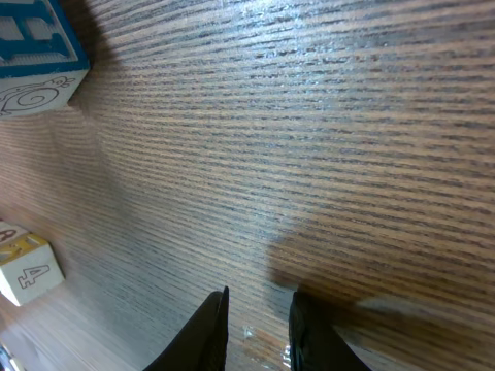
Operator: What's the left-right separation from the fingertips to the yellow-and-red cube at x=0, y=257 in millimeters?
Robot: left 160 millimetres
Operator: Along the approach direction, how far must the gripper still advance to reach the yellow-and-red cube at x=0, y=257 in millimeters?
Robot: approximately 93 millimetres
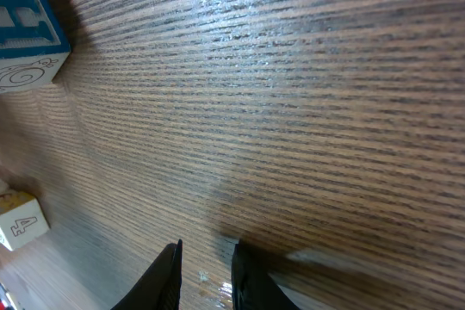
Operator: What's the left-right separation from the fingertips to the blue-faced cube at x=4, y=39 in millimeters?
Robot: left 68 millimetres
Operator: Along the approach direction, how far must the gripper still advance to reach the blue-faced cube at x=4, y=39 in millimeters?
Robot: approximately 28 millimetres
